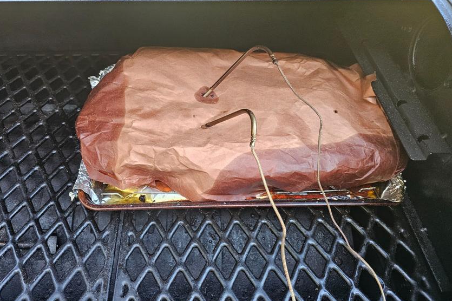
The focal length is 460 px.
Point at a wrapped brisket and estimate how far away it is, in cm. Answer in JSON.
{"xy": [219, 155], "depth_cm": 57.6}
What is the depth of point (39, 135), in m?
0.688
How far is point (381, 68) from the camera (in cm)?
63.4
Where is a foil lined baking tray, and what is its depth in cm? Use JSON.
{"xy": [175, 200], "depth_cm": 61.4}
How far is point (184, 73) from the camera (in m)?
0.658
